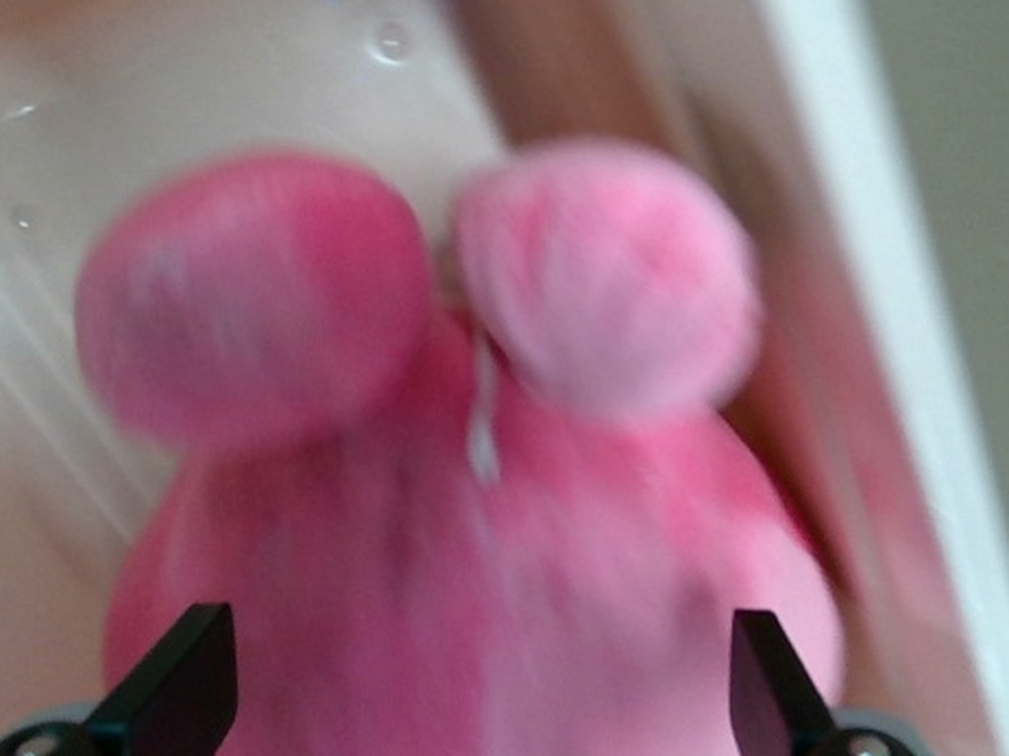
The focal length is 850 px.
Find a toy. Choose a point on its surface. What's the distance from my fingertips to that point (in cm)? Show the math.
Where the fingertips would meet: pixel (492, 630), depth ≈ 16.4 cm
Toy: pixel (482, 526), depth ≈ 16.9 cm
Ahead = object depth - fingertip depth = 16.9 - 16.4 = 0.5 cm
Right of the fingertips ≈ -0.2 cm
Down from the fingertips ≈ -1.9 cm
Total distance = √(ahead² + right² + down²) = √(0.5² + (-0.2)² + (-1.9)²) = 2.0 cm
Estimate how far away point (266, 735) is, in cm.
16.2
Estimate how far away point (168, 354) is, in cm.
15.6
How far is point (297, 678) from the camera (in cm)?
16.4
